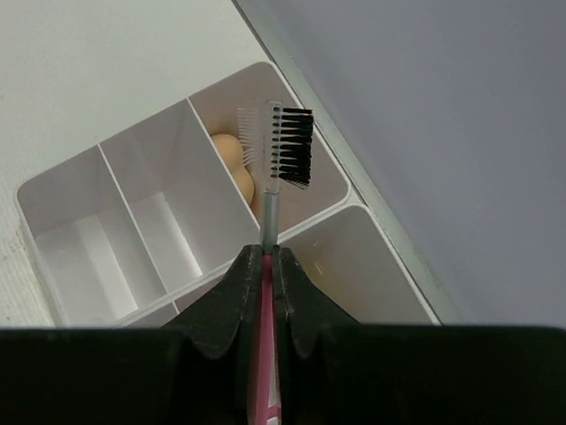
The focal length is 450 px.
Ranking the white box at <153, 191> and the slim brow brush at <287, 145> by distance from the camera, which comes out farther?
A) the white box
B) the slim brow brush
Answer: A
What is the depth value of point <362, 11>?
A) 38 centimetres
B) 246 centimetres
C) 132 centimetres
D) 71 centimetres
Answer: A
Which sits further from the lens, point <183, 8> or point <299, 174>?
A) point <299, 174>
B) point <183, 8>
Answer: B
In this picture, how far from the camera is point <359, 178>?
A) 109 centimetres
B) 43 centimetres
C) 173 centimetres
D) 69 centimetres
Answer: B
From the camera, how far is point <218, 55>?
A) 179 centimetres
B) 370 centimetres
C) 42 centimetres
D) 86 centimetres
Answer: C
10 centimetres — is point <324, 206> closer than that to the camera?
A) No
B) Yes
Answer: A
